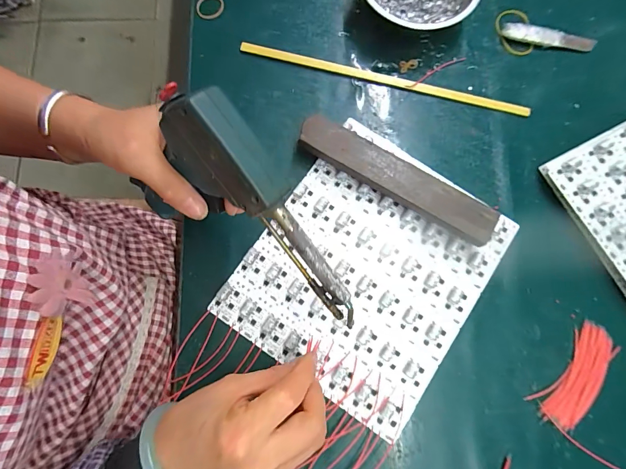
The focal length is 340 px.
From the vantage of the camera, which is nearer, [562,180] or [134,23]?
[562,180]

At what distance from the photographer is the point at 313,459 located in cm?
29.5

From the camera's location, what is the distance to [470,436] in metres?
0.305

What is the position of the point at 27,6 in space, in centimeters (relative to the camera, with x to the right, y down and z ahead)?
(-106.3, -84.7, 127.3)

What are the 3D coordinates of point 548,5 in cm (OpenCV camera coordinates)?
(27.5, -26.7, 40.0)

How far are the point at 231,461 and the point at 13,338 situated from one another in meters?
0.138

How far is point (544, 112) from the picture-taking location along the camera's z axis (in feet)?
1.216

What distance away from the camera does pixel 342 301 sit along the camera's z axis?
0.238 m

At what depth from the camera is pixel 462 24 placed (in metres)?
0.386

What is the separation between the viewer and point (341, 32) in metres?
0.385

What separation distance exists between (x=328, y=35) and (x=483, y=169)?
225mm

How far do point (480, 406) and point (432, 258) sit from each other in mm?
138

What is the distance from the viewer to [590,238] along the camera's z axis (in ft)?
1.099

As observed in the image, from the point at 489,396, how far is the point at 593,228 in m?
0.190

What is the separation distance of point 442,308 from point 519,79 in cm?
27.1

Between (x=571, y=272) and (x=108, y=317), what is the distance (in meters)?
0.416

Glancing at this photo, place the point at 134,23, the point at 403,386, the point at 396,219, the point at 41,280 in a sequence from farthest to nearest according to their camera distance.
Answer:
the point at 134,23, the point at 396,219, the point at 403,386, the point at 41,280

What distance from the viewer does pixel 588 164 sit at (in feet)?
1.115

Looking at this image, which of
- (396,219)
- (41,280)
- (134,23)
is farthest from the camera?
(134,23)

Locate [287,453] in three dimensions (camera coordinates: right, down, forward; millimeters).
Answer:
(-16, 139, 218)

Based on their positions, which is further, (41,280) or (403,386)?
(403,386)

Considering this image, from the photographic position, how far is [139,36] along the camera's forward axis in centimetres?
125.2

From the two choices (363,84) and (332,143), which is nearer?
(332,143)
